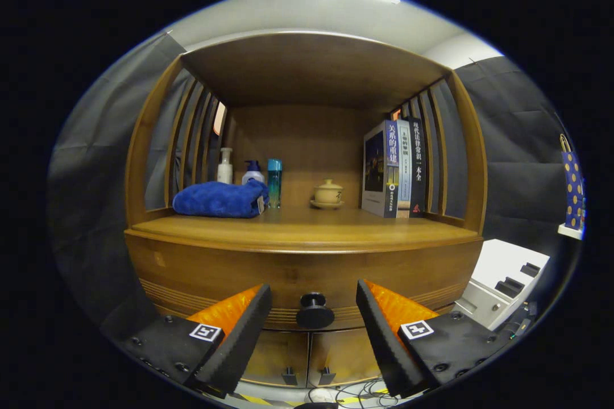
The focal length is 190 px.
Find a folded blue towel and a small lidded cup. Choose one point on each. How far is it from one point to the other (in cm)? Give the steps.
Folded blue towel: at (219, 200), depth ≈ 31.5 cm
Small lidded cup: at (327, 193), depth ≈ 47.9 cm
Offset in the image plane ≈ 21.3 cm
Depth offset = 47.9 - 31.5 = 16.4 cm
Distance = √(offset in the image plane² + depth offset²) = √(21.3² + 16.4²) = 26.9 cm
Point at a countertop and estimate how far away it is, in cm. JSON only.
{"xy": [310, 230], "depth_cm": 26.7}
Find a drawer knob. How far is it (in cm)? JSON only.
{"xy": [314, 309], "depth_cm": 17.7}
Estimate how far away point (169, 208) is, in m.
0.299
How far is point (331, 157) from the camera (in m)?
0.572
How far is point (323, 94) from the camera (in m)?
0.457
